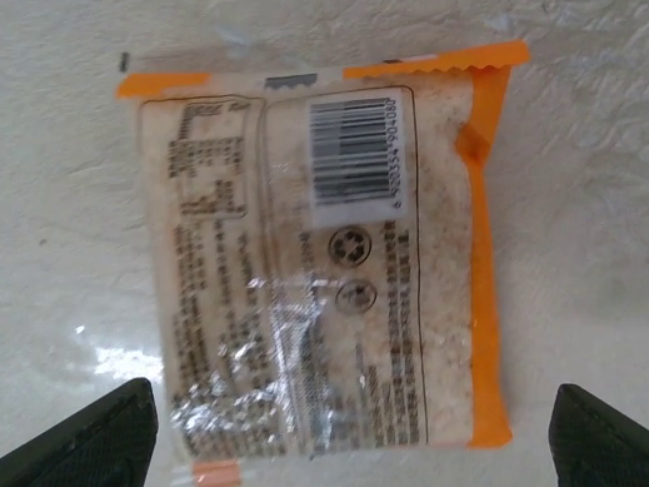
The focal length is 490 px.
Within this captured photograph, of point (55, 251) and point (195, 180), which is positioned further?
point (55, 251)

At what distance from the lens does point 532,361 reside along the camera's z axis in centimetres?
11.5

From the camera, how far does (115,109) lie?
109mm

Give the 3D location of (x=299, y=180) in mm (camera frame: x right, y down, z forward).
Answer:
(-4, -11, 90)

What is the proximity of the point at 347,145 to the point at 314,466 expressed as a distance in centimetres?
8.8

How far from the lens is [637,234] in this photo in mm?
104

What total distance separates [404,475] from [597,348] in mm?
59

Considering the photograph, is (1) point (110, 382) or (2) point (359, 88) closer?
(2) point (359, 88)

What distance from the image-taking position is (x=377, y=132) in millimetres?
87

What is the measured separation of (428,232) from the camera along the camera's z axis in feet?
0.30

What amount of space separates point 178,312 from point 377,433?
5.0 centimetres

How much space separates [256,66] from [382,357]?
65mm

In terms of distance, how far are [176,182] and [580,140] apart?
0.08 meters

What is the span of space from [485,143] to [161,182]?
0.06 meters

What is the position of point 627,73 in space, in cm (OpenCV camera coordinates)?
(6.1, -3.4, 9.5)

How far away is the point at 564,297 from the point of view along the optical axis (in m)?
0.11

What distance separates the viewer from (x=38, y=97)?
0.11 meters

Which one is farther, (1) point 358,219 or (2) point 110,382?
(2) point 110,382

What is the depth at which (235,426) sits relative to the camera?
0.347ft

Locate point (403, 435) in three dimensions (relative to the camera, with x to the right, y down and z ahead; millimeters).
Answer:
(17, 42, 107)

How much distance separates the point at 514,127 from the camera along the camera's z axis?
100mm
